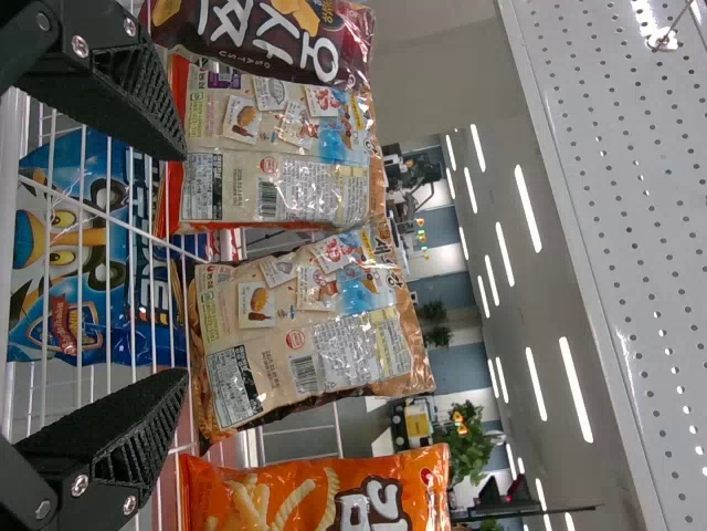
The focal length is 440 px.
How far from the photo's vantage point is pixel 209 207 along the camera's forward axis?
1.255ft

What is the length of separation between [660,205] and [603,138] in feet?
0.263

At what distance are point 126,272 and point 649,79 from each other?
0.534 meters

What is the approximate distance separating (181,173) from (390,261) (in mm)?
204

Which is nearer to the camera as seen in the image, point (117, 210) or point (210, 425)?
point (210, 425)

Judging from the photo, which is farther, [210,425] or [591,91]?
[591,91]

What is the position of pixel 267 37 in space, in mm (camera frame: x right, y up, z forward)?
(-91, 228, 435)

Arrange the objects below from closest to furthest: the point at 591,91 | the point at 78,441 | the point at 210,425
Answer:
the point at 78,441
the point at 210,425
the point at 591,91

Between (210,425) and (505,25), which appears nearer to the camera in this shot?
(210,425)

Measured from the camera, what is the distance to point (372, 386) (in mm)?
375

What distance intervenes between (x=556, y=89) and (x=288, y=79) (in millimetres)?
274

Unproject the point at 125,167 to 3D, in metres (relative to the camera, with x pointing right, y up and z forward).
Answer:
(-0.235, 0.097, 0.437)

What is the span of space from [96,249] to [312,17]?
1.073 ft

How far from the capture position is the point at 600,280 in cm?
38.3

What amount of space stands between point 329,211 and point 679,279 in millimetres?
312

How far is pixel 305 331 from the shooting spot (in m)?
0.360

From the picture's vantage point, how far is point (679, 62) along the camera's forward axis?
1.342ft

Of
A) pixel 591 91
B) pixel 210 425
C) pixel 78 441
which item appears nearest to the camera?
pixel 78 441

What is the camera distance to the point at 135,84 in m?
0.114

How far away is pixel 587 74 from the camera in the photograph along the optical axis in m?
0.431

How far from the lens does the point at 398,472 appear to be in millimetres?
360

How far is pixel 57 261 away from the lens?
406mm

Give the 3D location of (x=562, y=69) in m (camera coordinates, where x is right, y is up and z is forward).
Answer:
(0.207, 0.197, 0.437)
